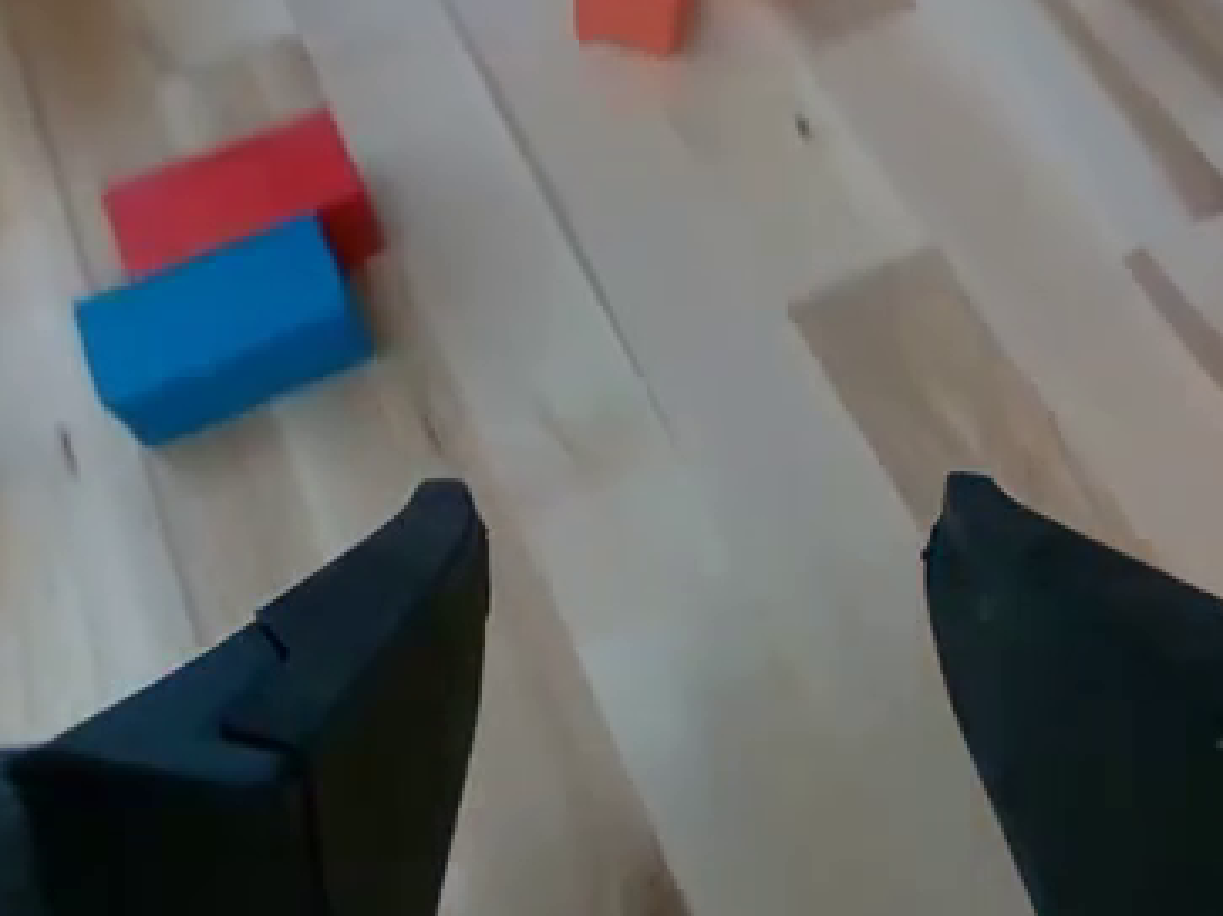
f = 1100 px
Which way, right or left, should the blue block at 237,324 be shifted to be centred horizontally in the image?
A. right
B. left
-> A
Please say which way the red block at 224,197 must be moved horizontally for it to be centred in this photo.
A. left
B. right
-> B
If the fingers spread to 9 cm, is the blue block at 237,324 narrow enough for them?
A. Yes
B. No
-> A
